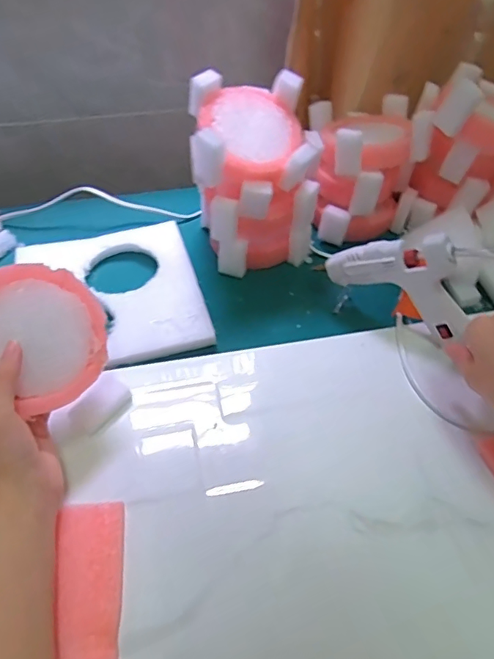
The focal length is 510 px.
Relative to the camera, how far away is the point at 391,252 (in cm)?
43.7

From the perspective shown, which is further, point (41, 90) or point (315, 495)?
point (41, 90)

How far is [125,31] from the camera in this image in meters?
0.65

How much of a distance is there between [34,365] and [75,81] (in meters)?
0.47

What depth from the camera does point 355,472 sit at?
15.44 inches

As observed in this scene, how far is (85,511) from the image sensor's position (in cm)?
35.0

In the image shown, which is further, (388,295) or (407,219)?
(407,219)

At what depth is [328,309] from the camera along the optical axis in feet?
1.70

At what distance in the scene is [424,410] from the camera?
0.42 metres

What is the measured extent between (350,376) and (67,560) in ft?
0.85

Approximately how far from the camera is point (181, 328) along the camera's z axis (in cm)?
47.5

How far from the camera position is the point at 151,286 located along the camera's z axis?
0.51 m

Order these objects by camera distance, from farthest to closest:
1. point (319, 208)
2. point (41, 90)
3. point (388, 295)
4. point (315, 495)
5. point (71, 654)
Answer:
1. point (41, 90)
2. point (319, 208)
3. point (388, 295)
4. point (315, 495)
5. point (71, 654)

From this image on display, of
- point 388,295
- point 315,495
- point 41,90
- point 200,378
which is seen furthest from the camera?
point 41,90

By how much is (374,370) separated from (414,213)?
9.00 inches

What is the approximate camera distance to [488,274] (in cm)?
51.4

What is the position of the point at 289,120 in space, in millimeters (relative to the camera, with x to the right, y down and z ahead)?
(41, -201, 491)

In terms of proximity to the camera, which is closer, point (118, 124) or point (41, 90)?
point (41, 90)

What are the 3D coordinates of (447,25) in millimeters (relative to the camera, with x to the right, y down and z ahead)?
(256, -389, 651)

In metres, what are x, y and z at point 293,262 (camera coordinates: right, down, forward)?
(0.051, -0.074, 0.560)

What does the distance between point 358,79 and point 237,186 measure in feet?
0.85

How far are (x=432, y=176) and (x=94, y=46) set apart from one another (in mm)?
445

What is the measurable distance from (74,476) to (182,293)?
20.4 centimetres
